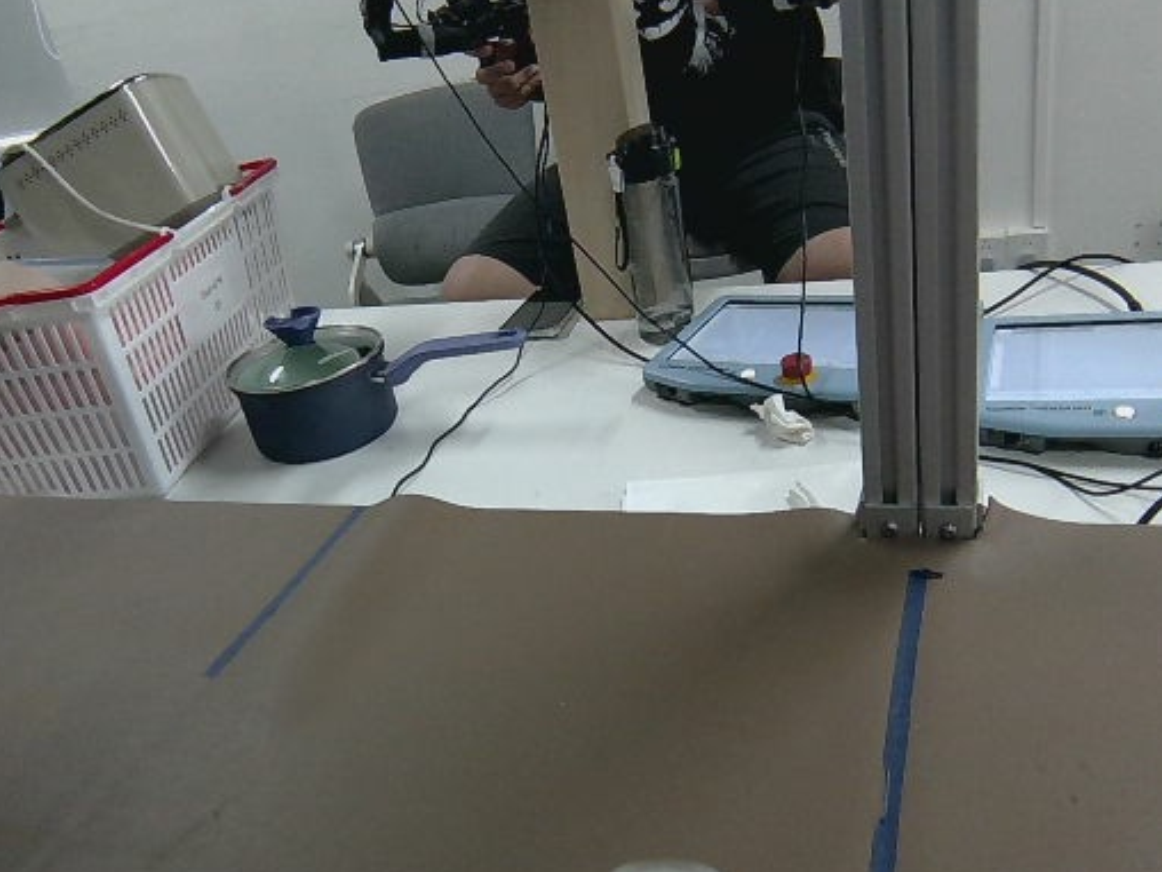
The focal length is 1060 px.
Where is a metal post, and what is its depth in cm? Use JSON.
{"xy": [916, 250], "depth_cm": 52.9}
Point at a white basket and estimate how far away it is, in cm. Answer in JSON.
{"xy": [58, 344], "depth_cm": 99.1}
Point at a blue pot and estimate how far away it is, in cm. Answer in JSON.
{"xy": [312, 385], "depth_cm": 107.0}
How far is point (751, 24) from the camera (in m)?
1.476
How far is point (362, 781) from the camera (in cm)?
53.8
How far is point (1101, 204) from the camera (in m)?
2.233
